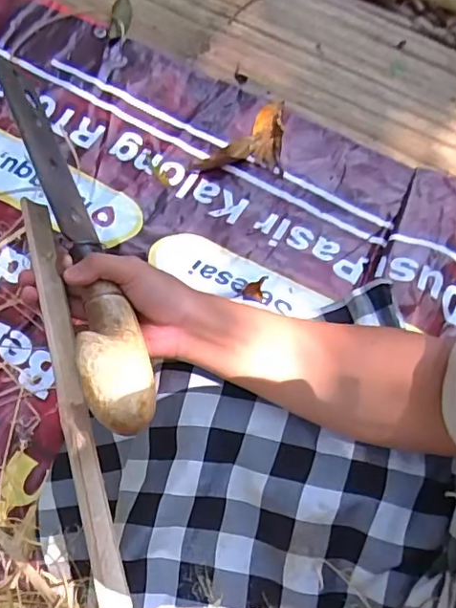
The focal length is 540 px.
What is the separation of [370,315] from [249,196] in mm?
242

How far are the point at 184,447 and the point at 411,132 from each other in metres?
0.618

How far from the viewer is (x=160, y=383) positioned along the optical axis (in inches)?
18.44

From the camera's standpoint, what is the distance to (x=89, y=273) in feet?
1.330

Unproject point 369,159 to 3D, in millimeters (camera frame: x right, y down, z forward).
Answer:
(195, -197, 826)

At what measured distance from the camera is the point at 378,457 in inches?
17.54

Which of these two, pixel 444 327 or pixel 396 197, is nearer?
pixel 444 327

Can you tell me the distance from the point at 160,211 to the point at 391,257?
1.002 ft

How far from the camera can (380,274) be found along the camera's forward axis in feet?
2.302

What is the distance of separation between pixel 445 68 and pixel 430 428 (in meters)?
0.677

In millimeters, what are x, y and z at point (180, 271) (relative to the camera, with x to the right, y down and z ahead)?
(-63, -38, 705)

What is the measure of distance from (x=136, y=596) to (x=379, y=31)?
90.5 centimetres

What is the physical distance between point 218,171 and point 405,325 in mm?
331

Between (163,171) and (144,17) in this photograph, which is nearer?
(163,171)

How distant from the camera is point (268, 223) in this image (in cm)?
76.3

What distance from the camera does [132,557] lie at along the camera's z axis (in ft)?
1.341

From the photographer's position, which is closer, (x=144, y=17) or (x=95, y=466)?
(x=95, y=466)

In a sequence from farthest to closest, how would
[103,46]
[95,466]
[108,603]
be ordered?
1. [103,46]
2. [95,466]
3. [108,603]

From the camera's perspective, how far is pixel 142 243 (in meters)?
0.718

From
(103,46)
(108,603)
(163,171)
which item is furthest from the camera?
(103,46)

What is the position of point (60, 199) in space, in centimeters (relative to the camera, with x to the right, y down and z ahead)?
(-13.8, -8.3, 44.8)

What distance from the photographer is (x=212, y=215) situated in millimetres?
769

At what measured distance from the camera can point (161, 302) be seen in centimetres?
41.8
